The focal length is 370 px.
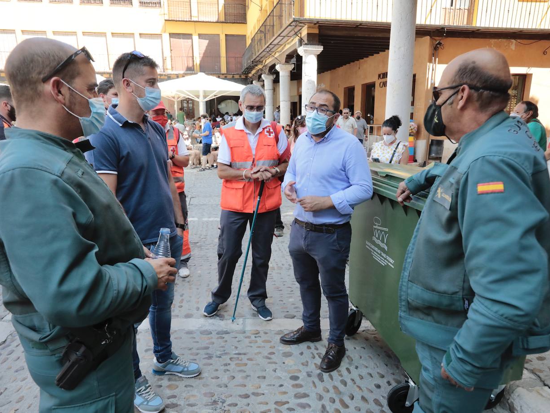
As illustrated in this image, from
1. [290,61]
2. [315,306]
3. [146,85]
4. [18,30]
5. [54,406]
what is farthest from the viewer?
[18,30]

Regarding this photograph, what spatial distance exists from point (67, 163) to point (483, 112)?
1548 mm

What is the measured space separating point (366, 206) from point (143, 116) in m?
1.79

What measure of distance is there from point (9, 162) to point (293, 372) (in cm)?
242

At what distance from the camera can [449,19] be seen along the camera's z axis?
1276cm

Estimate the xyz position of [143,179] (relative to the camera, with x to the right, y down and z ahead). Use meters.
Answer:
(-0.84, -0.17, 2.38)

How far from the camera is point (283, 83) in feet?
54.2

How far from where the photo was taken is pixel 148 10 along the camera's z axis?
1164 inches

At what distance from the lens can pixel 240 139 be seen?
11.4 feet

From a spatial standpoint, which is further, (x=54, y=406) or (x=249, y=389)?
(x=249, y=389)

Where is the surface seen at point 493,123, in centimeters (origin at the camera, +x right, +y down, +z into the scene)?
(83, -31, 139)

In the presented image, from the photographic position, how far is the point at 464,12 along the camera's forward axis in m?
12.7

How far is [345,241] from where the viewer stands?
2790 millimetres

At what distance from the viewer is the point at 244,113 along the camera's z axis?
3.48 m

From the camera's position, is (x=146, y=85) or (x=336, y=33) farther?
(x=336, y=33)

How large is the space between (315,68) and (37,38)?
40.1 ft

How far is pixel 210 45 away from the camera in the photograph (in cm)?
3157

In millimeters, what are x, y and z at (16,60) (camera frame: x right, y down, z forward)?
(-874, -494, 1269)

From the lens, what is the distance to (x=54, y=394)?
136cm

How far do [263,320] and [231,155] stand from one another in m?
1.62

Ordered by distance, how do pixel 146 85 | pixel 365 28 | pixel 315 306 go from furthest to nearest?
1. pixel 365 28
2. pixel 315 306
3. pixel 146 85

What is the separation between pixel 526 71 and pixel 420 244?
581 inches

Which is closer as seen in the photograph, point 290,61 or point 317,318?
point 317,318
